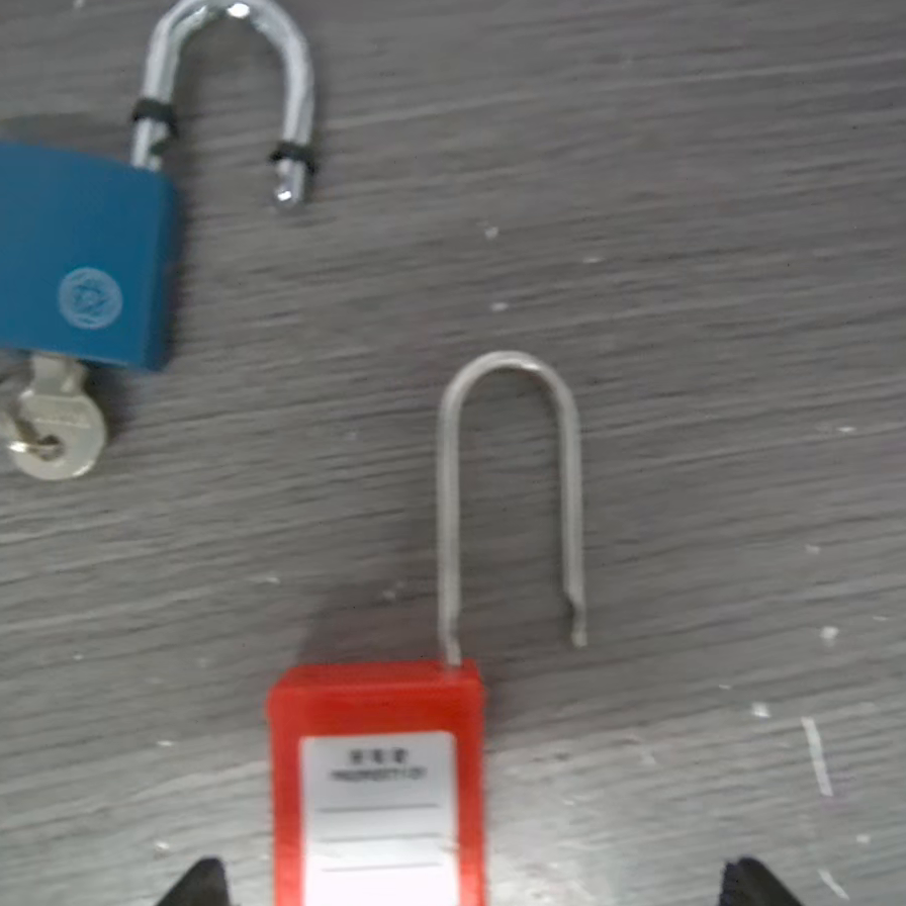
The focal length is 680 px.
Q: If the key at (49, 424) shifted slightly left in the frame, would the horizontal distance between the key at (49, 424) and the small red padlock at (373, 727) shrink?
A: No.
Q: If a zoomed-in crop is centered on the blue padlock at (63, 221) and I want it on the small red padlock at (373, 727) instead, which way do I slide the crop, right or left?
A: Right.
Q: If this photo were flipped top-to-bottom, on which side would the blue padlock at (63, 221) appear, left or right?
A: Left.
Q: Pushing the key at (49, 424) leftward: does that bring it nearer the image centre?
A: No.
